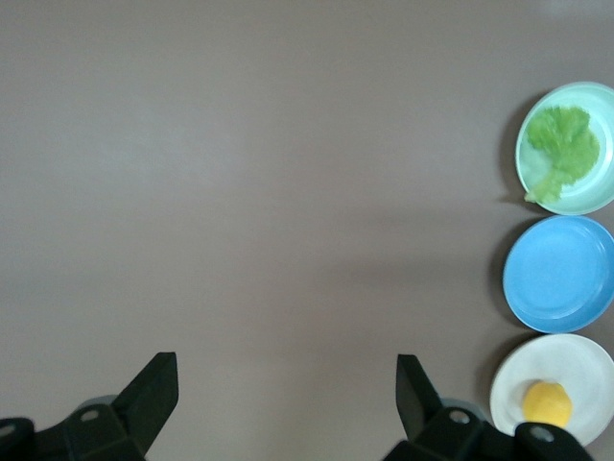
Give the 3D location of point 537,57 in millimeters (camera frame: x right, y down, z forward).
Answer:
(352, -274, 570)

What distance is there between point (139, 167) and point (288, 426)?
48.9cm

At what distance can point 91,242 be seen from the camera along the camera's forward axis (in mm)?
569

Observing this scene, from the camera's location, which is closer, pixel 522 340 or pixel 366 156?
pixel 366 156

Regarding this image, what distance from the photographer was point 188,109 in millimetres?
549

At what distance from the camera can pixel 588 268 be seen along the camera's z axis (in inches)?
24.20

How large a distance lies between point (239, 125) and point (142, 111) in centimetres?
14.3

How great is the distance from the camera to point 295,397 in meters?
0.63

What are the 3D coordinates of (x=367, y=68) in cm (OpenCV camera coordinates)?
(8.7, -25.0, 55.7)

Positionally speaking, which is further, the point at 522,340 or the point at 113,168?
the point at 522,340

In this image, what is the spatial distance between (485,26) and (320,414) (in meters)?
0.68

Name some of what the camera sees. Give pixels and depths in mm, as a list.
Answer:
- lemon (548, 404): 606 mm
- lettuce (564, 149): 571 mm

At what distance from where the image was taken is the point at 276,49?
545 millimetres

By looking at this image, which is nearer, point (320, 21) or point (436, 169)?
point (320, 21)

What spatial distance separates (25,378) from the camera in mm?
595

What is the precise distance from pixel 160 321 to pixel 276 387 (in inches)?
8.66

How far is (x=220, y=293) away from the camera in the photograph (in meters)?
0.59

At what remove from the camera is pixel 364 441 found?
25.49 inches
